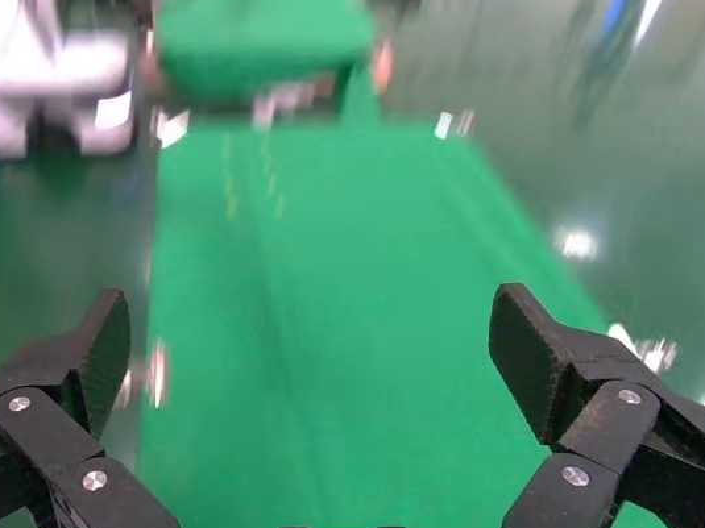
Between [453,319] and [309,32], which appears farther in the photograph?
[309,32]

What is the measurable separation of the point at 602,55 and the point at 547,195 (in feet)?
4.301

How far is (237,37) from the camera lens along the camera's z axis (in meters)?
1.390

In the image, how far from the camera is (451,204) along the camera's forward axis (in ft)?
2.960

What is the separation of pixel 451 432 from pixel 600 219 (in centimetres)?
147.5

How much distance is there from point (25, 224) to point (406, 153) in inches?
44.62

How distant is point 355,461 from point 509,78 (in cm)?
240.6

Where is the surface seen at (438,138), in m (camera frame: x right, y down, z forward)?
(0.148, -0.222, 1.051)

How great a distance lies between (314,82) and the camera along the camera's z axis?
1.480m

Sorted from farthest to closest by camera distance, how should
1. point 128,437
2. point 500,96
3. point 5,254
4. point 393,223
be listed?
1. point 500,96
2. point 5,254
3. point 393,223
4. point 128,437

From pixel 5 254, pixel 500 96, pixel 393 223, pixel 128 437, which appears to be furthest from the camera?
pixel 500 96

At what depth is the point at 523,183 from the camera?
2.008 metres

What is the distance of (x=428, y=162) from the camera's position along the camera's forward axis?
39.01 inches

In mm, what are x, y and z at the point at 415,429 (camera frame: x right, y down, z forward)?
(62, 168, 593)

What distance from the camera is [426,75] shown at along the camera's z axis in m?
2.609

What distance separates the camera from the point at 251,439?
22.00 inches

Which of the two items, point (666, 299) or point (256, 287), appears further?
point (666, 299)

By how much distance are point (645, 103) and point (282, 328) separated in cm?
236.6

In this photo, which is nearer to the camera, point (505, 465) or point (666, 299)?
point (505, 465)

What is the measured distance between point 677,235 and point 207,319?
1.645 metres

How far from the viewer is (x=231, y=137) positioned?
988 millimetres

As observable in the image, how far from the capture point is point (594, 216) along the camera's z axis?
188.9 centimetres

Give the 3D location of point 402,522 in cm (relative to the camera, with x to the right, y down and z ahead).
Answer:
(4.3, 23.2, 52.2)
